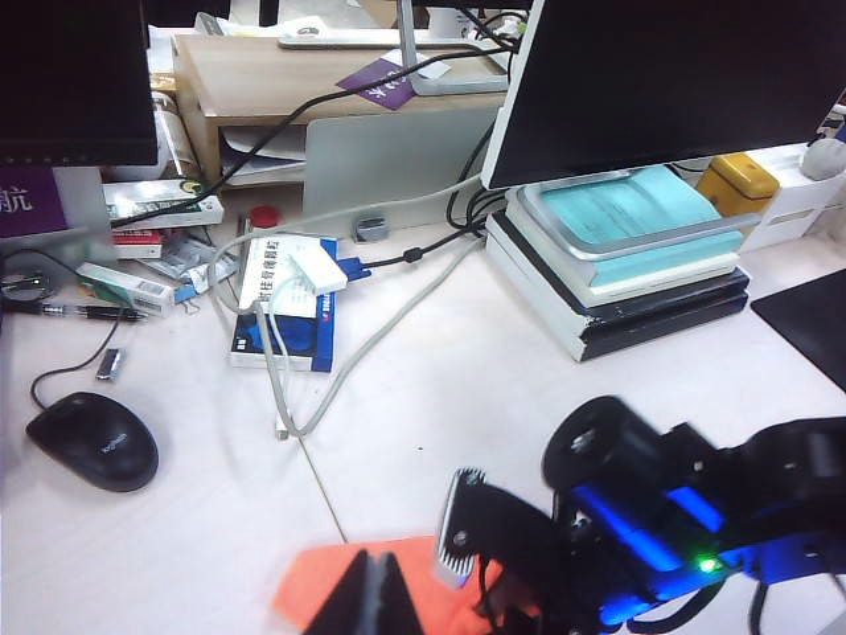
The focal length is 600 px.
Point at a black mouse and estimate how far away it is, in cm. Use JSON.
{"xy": [91, 441], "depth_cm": 46.8}
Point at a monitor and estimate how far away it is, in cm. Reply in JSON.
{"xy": [674, 81], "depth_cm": 58.2}
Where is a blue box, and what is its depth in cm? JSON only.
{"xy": [284, 330], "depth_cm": 60.2}
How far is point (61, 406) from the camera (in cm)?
49.3
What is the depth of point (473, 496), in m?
0.377
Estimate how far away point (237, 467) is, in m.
0.514
